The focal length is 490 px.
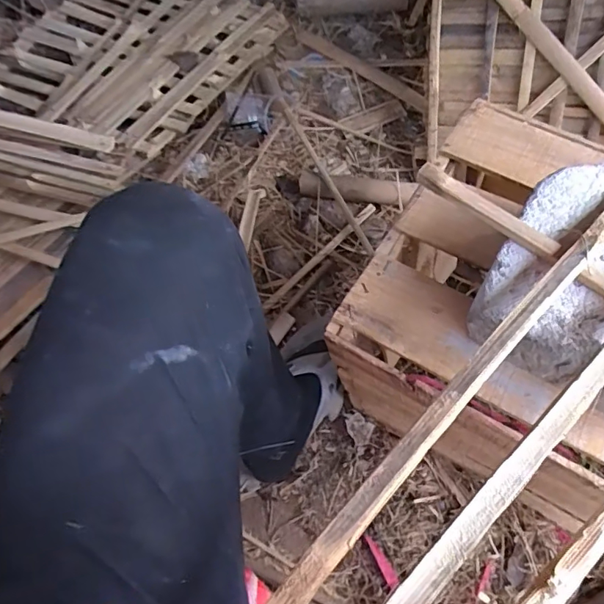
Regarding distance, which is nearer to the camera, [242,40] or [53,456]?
[53,456]

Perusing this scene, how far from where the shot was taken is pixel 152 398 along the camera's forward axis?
363 millimetres

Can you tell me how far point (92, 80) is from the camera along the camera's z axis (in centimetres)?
115.1

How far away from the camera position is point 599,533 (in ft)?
0.904

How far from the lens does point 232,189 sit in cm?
97.6

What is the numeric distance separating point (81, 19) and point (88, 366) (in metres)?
1.200

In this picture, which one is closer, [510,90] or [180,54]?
[510,90]

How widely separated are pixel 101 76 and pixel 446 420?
1.127 m

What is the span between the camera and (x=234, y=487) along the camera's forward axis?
16.10 inches

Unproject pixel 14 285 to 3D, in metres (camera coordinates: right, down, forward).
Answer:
(-0.442, -0.027, 0.881)

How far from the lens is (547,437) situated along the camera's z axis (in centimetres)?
28.9

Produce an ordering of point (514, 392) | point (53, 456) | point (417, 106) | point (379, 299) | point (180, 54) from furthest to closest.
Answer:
1. point (180, 54)
2. point (417, 106)
3. point (379, 299)
4. point (514, 392)
5. point (53, 456)

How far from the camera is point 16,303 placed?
85.8 centimetres

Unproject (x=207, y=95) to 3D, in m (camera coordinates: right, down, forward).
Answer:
(-0.188, -0.441, 1.100)

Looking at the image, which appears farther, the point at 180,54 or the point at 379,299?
the point at 180,54

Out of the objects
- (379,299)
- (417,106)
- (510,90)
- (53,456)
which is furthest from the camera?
(417,106)

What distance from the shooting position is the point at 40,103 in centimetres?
113.9

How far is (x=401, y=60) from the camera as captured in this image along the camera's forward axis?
1115 millimetres

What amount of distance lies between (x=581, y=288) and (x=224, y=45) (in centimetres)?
106.0

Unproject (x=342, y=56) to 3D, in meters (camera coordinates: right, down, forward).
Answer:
(0.102, -0.562, 1.125)

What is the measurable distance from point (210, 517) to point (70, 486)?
97mm

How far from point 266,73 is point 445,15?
0.433 m

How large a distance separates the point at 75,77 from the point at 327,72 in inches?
21.24
